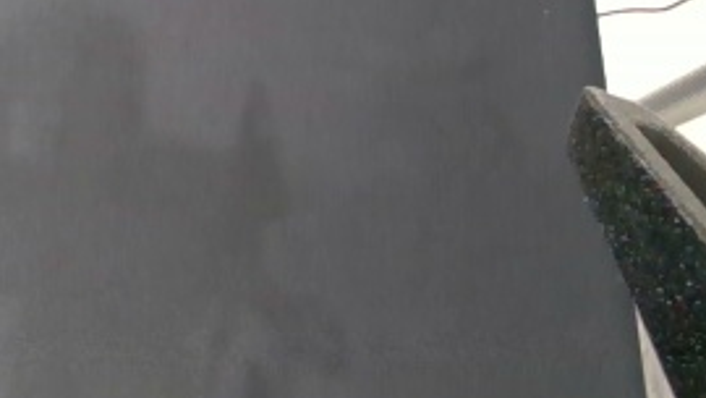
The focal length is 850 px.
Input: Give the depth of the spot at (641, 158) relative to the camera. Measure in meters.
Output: 0.115 meters
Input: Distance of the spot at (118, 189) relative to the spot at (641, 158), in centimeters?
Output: 23.9 centimeters
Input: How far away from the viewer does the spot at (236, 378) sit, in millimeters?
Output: 319 millimeters
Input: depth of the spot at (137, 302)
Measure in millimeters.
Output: 311 millimeters
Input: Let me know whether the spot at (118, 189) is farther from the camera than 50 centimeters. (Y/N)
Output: N
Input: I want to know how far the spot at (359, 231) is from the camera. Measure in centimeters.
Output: 35.4 centimeters
